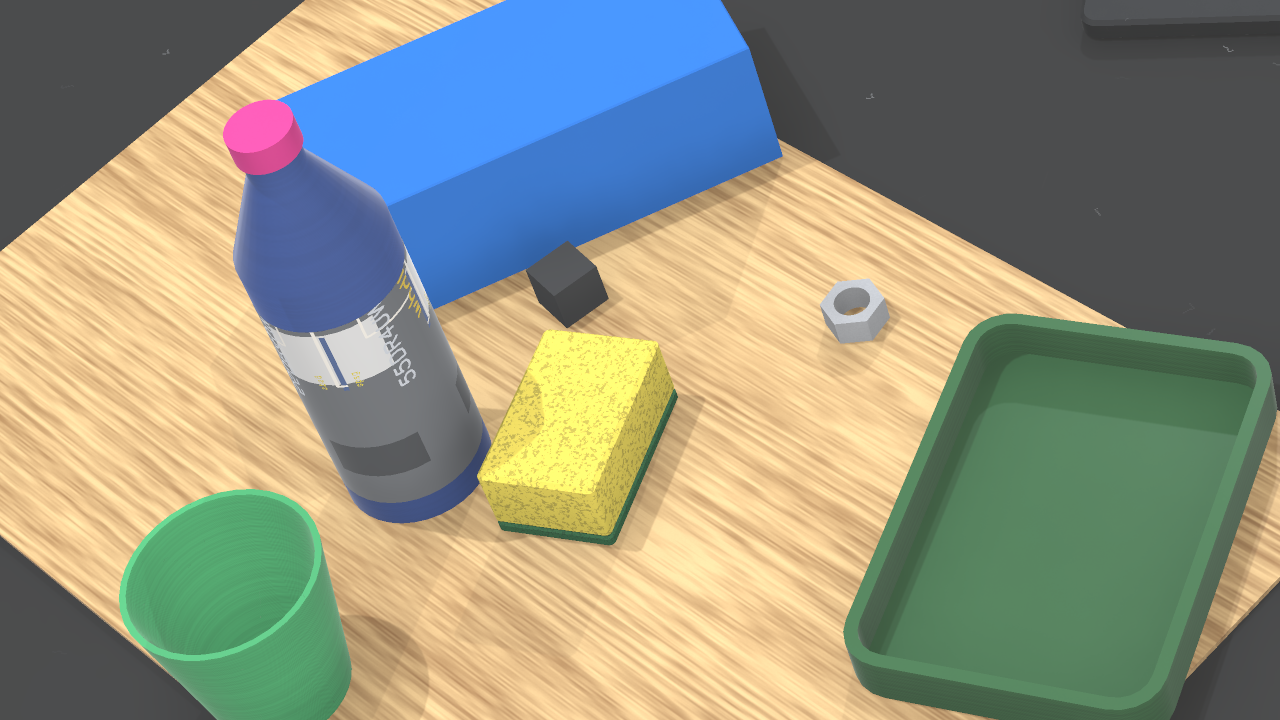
> Estimate the camera's range to the spot at pixel (747,136). (Unit: cm) Answer in JSON.
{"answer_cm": 153}
> How far is the bottle seen at (352,324) from where the picture was taken (cm)? Answer in JSON.
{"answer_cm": 136}
> What's the z-distance of the block seen at (567,284) from the camera (cm)? Answer in JSON.
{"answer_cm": 150}
> Which lies at the greater depth: the spot at pixel (539,514) or the spot at pixel (23,258)? Answer in JSON.
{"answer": "spot at pixel (23,258)"}
> Could you work out the distance between the block seen at (567,284) and the tray seen at (1063,523) (cm)? Answer in JSON.
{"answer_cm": 27}
> Please compute the straight-line distance between the box seen at (541,128) and the bottle seen at (352,324). (Unit: cm) Answer in JSON.
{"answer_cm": 18}
> How far would I have to move to get from the spot at pixel (226,276) to the spot at pixel (23,258) in a straight line (cm)? Answer in JSON.
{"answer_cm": 12}
